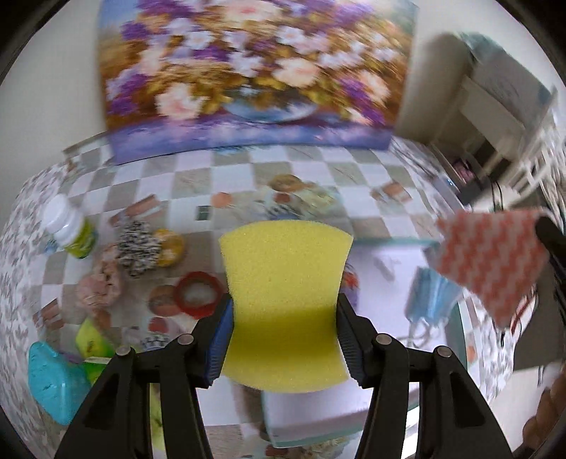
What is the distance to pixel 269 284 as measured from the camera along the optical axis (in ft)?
0.36

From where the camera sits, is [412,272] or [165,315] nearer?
[165,315]

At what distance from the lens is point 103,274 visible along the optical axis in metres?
0.21

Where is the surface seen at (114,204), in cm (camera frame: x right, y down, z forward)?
(-28.0, -6.3, 27.8)

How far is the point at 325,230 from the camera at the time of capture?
12.0 cm

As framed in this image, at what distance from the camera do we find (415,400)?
190mm

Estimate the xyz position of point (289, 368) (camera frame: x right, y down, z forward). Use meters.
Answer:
(0.004, 0.065, 0.099)

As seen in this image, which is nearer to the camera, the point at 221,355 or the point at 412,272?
the point at 221,355

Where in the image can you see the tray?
[330, 411]

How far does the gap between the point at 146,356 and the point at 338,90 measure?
441mm

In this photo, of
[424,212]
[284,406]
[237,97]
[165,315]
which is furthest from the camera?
[424,212]

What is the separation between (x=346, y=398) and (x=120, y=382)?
0.791ft

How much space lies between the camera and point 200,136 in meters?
0.33

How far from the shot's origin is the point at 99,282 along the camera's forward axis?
0.20 metres

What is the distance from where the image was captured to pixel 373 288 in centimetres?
26.8

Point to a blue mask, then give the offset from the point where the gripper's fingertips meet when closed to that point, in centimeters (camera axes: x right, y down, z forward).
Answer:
[430, 297], offset (20.7, 4.1, 11.4)

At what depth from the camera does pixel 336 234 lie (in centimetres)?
12.0

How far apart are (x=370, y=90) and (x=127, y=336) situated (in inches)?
22.18

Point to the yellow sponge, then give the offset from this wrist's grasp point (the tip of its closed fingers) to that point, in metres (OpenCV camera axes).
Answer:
(285, 282), offset (0.002, -0.014, -0.021)

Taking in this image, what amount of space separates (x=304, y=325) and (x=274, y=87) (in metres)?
0.36
